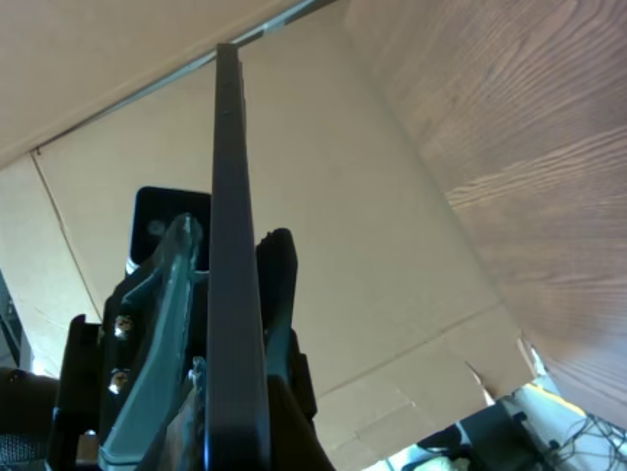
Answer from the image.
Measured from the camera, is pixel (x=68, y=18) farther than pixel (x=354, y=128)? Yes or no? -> No.
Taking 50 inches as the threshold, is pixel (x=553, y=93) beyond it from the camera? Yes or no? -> No.
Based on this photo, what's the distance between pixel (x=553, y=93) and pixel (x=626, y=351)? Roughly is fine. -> About 14 inches apart.
